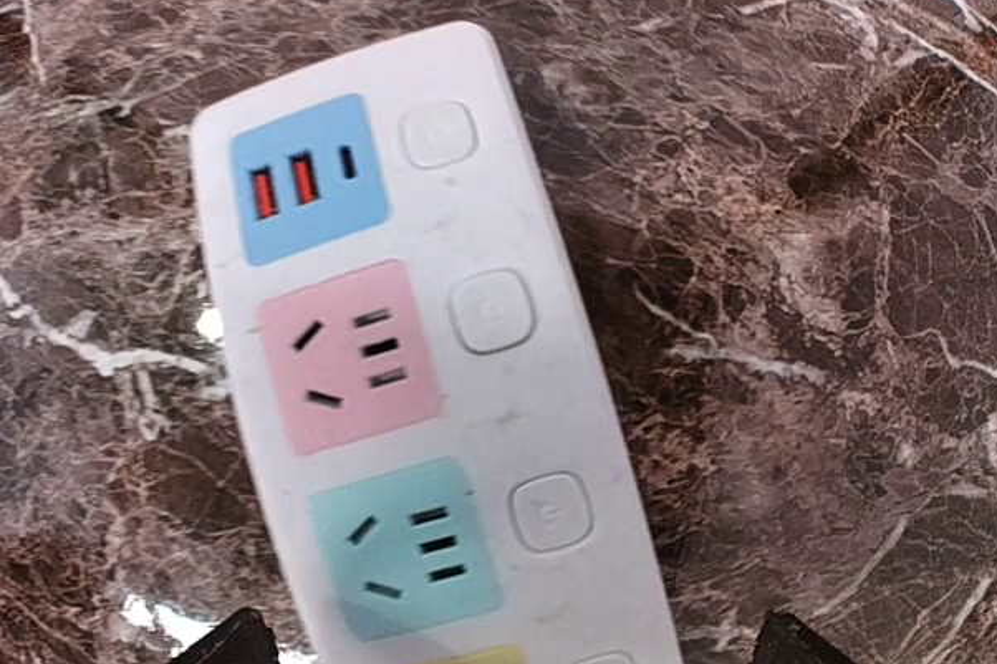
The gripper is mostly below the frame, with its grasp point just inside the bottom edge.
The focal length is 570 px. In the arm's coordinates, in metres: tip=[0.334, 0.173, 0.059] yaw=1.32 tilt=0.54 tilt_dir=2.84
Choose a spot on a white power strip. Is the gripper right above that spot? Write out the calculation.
White power strip: at (499, 396)
Spot straight below the gripper: (514, 622)
Error right in the picture ≈ -0.003 m
Error up in the picture ≈ 0.047 m
Picture right, in the arm's axes = (cos(yaw), sin(yaw)) = (cos(1.32), sin(1.32)) = (0.248, 0.969)
Picture up, in the arm's axes = (-sin(yaw), cos(yaw)) = (-0.969, 0.248)
Move = error right · picture right + error up · picture up = -0.003 · (0.248, 0.969) + 0.047 · (-0.969, 0.248) = (-0.046, 0.009) m
Goal = tip + move = (0.334, 0.173) + (-0.046, 0.009) = (0.288, 0.182) m
Distance to move = √((-0.046)² + 0.009²) = 0.047 m
Lined up (within 0.02 m)? 0.047 ≥ 0.02, so no
